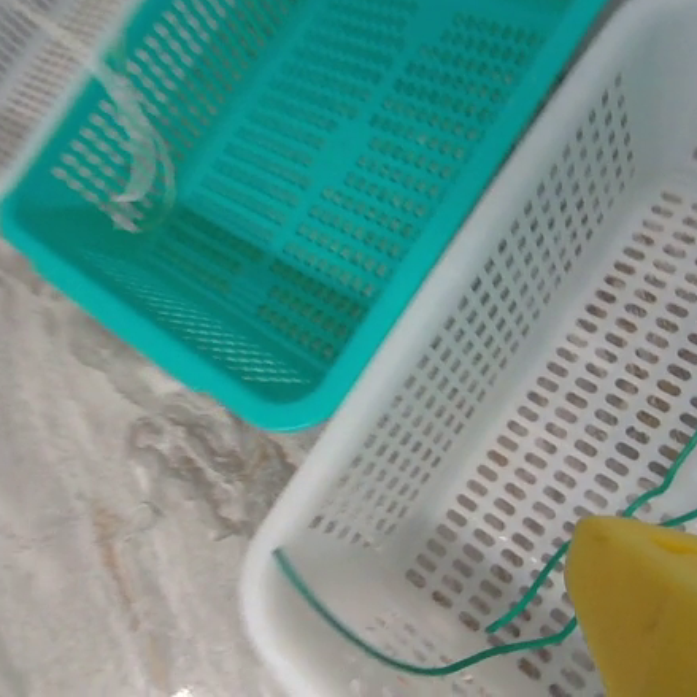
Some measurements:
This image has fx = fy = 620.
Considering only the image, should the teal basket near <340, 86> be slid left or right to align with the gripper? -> left
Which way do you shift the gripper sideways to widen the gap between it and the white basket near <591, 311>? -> left
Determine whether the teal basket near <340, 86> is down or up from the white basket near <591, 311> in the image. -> up
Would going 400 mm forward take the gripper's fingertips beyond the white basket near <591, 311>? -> yes
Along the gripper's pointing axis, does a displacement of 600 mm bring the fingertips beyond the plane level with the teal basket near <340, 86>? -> yes
